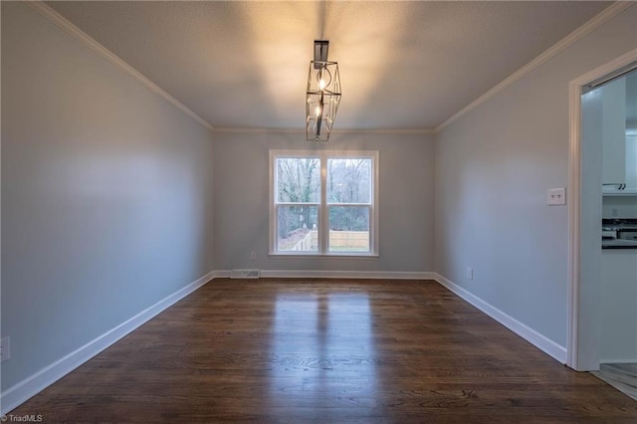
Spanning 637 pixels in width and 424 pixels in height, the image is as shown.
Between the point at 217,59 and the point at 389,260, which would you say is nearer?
the point at 217,59

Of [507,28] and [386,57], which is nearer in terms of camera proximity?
[507,28]

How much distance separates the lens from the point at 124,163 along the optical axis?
234 centimetres

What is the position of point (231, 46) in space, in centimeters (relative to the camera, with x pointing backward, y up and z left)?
(-204, 126, 66)

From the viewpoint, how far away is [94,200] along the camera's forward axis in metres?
2.03

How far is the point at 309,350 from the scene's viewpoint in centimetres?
213

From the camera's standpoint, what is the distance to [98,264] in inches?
81.2

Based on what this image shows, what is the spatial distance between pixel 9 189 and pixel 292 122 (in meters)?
3.03

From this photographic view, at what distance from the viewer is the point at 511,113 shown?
2537mm

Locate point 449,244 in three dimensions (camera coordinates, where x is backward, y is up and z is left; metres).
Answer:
(-3.83, -0.46, -1.87)

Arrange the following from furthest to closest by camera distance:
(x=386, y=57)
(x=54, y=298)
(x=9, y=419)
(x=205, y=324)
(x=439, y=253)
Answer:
1. (x=439, y=253)
2. (x=205, y=324)
3. (x=386, y=57)
4. (x=54, y=298)
5. (x=9, y=419)

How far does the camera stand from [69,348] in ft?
6.03

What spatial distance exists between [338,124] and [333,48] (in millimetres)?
1913

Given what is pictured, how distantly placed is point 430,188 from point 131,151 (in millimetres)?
3961

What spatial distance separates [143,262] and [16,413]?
130 centimetres

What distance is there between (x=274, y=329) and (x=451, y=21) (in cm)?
278

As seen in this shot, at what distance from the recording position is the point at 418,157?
4297 millimetres

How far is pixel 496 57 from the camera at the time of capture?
218 cm

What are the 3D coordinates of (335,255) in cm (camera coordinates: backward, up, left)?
(-436, -70, -28)

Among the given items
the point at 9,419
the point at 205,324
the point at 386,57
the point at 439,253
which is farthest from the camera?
the point at 439,253

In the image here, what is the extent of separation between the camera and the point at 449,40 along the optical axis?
195cm

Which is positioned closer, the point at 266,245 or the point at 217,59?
the point at 217,59

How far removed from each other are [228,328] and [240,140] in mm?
2876
